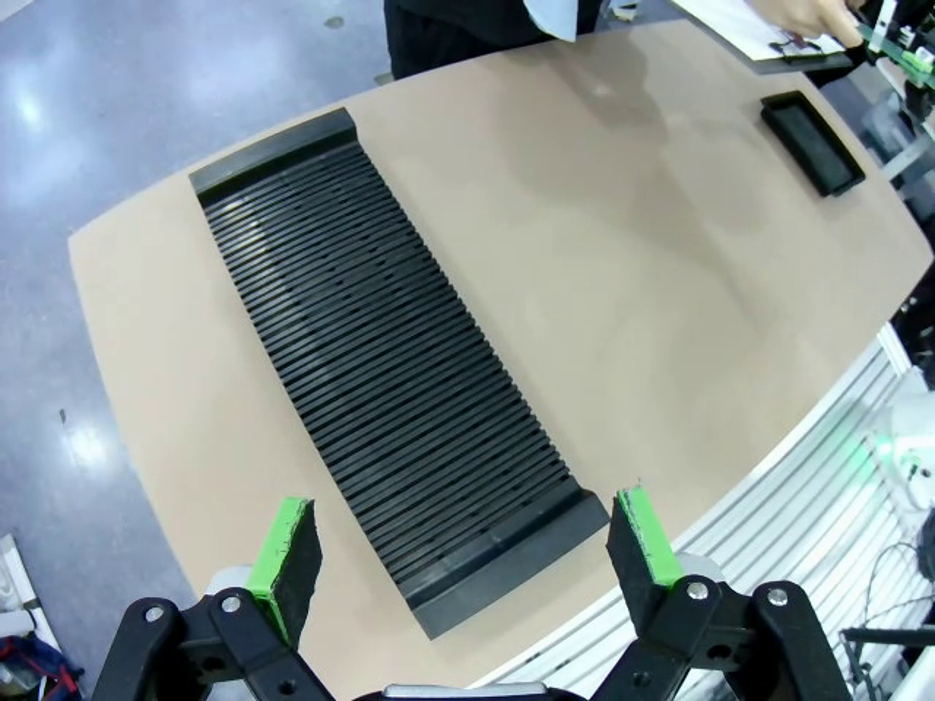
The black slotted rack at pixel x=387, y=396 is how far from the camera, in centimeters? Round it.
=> It's roughly 45 cm from the lens.
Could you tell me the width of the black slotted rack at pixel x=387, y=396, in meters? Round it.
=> 0.18 m, roughly.
